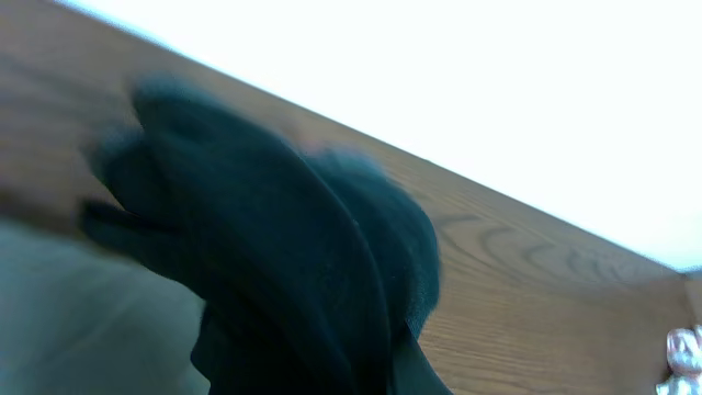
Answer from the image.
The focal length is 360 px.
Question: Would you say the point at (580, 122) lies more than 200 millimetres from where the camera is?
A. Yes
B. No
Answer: A.

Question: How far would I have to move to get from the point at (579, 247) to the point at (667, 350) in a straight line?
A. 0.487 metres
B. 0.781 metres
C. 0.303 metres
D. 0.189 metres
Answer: C.

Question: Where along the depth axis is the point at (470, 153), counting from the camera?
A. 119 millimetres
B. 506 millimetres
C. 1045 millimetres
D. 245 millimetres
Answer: B.

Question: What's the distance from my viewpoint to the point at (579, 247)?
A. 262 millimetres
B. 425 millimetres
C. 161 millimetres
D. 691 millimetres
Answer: D.

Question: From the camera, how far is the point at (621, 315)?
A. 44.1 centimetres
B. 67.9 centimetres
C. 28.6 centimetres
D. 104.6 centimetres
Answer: B.

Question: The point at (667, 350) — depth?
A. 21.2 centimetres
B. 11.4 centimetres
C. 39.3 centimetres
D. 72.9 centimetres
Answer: D.

